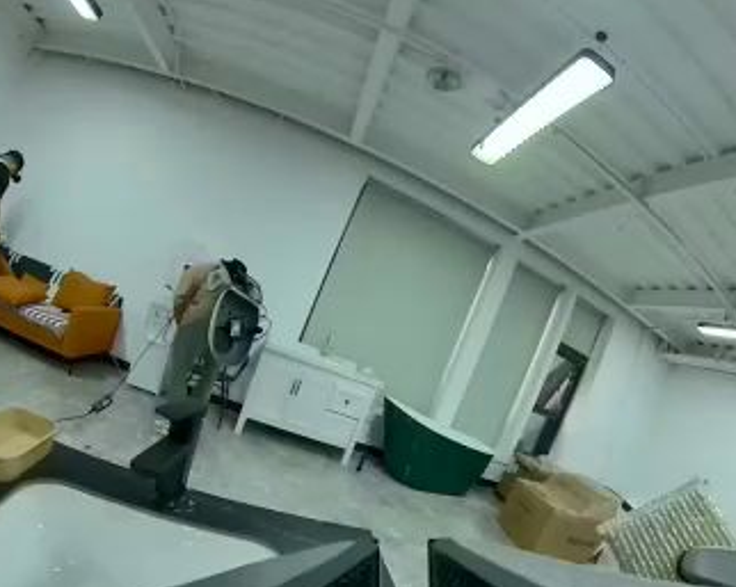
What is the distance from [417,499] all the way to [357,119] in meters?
3.329

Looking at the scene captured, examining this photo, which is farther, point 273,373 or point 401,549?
point 273,373

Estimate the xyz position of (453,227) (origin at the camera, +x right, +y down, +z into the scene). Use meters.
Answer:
(0.925, -0.749, 3.784)

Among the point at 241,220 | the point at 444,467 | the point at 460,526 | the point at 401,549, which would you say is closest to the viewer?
the point at 401,549

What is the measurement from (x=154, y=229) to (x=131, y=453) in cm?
211.6

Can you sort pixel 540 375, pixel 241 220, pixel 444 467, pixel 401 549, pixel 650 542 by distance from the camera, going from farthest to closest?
pixel 540 375 > pixel 241 220 > pixel 444 467 > pixel 401 549 > pixel 650 542

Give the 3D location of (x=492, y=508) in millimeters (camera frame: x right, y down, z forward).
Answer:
(1234, 2117, 2849)

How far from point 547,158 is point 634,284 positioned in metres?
2.305

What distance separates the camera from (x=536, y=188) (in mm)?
3078

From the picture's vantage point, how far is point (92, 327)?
8.410 ft

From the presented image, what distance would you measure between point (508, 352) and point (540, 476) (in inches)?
57.24

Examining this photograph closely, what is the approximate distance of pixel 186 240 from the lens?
3140mm

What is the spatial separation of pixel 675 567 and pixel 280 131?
12.723 ft

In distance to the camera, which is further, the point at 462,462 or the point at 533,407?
the point at 533,407

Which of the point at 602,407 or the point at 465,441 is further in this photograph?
the point at 602,407

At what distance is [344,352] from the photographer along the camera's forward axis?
3.436 m

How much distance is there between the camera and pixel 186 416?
1.556ft

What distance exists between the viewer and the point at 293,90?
314.0 cm

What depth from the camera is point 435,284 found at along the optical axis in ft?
12.125

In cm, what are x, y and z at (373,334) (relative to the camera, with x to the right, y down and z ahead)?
(5.4, 41.4, 351.2)

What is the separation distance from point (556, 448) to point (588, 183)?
3.176 m

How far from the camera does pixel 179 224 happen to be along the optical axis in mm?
3133

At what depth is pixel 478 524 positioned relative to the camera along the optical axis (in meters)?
2.414
